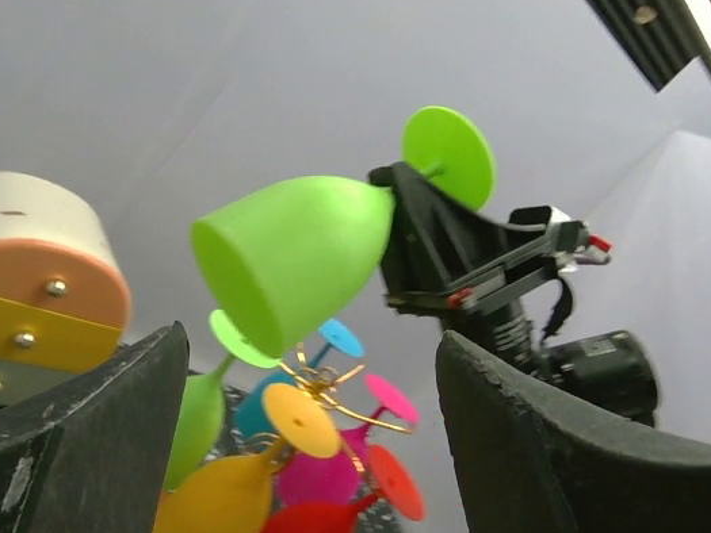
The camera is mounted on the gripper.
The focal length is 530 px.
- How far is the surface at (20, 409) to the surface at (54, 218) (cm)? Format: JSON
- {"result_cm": 58.6}
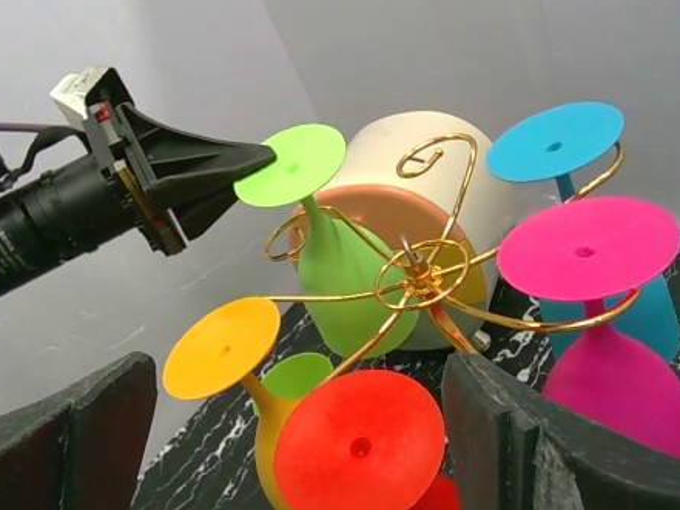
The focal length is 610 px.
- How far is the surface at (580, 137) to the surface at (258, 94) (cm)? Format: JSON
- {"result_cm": 67.7}
